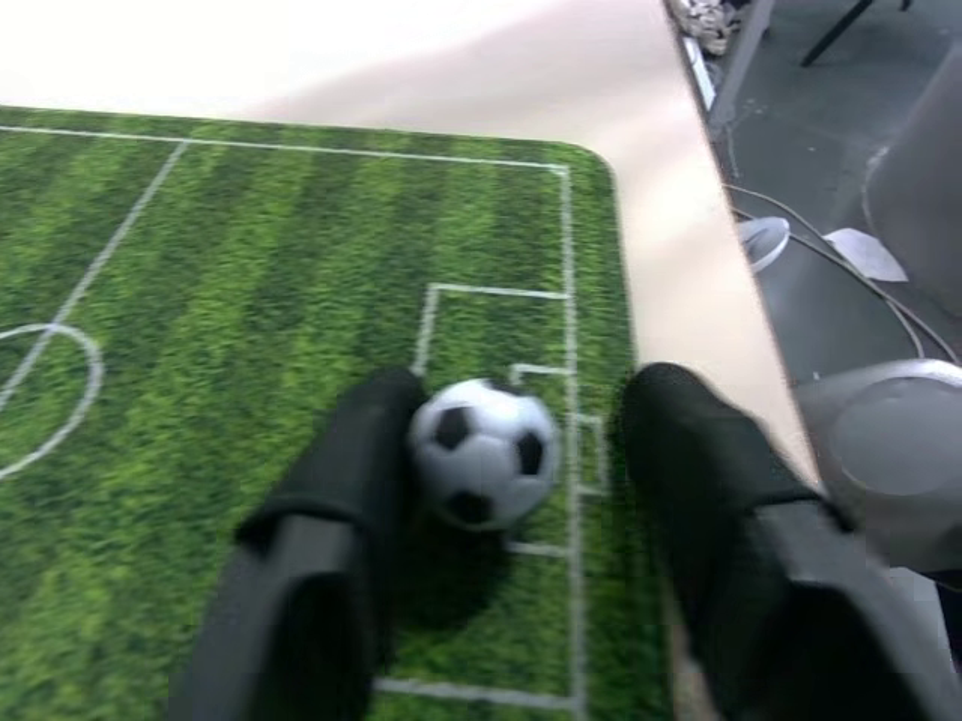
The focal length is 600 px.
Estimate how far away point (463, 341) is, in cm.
12.2
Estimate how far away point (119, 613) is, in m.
0.09
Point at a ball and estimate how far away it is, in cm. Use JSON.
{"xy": [481, 452], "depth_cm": 8.6}
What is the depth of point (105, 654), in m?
0.09
